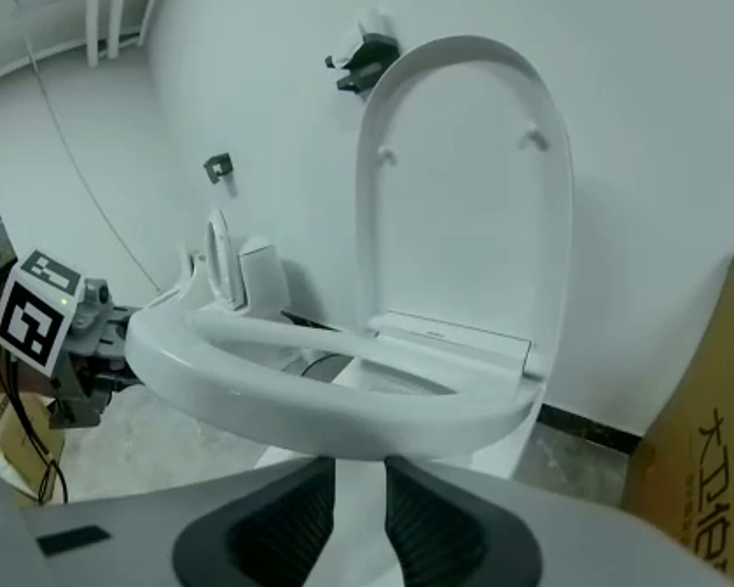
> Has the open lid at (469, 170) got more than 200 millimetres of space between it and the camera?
yes
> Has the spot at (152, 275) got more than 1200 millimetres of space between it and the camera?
yes
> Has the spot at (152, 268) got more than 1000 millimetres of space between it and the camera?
yes
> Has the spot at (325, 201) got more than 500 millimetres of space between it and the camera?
yes
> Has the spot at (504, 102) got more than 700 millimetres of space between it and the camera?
no
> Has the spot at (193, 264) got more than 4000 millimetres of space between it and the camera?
no
